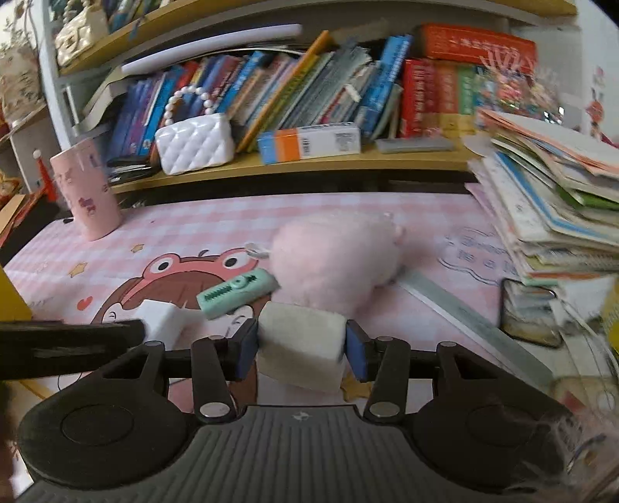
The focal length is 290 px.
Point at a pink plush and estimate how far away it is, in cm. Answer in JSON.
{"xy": [329, 259], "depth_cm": 18.2}
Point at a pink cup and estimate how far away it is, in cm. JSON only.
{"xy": [78, 166], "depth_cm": 33.4}
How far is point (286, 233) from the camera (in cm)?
20.8
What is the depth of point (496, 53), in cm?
28.4
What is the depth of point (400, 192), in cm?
39.4
